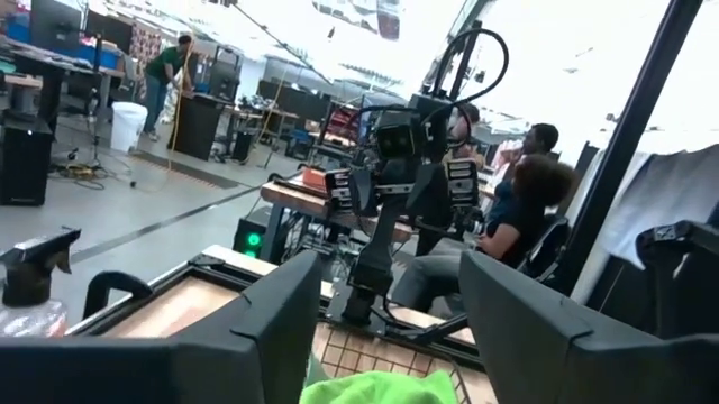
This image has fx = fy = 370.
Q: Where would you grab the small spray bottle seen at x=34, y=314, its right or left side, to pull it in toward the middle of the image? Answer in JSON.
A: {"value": "right"}
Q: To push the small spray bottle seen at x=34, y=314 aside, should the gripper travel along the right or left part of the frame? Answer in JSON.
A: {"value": "left"}
